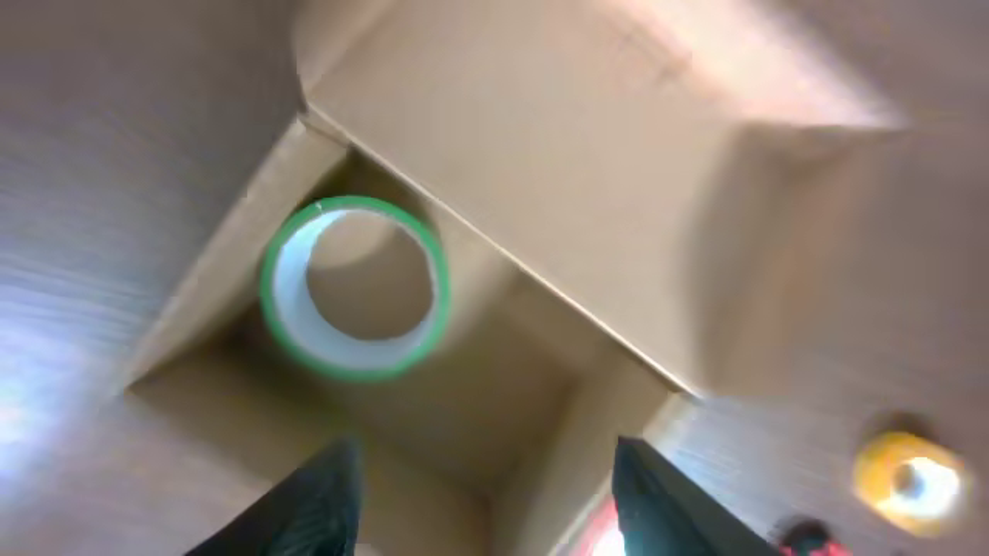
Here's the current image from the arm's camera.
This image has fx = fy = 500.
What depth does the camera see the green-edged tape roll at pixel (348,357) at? Its depth is about 0.280m.
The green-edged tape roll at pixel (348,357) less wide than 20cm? Yep.
